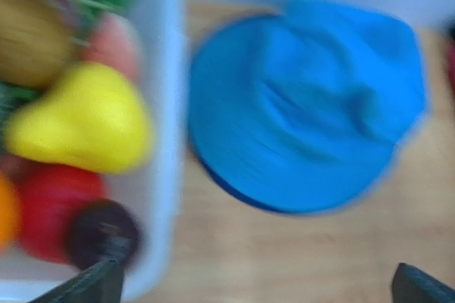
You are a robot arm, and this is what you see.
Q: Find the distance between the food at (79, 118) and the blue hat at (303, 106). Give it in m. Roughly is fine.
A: 0.19 m.
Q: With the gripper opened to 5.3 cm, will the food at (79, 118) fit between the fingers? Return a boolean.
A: False
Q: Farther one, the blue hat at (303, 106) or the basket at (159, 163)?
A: The blue hat.
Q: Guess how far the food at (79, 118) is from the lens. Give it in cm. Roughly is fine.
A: 31 cm.
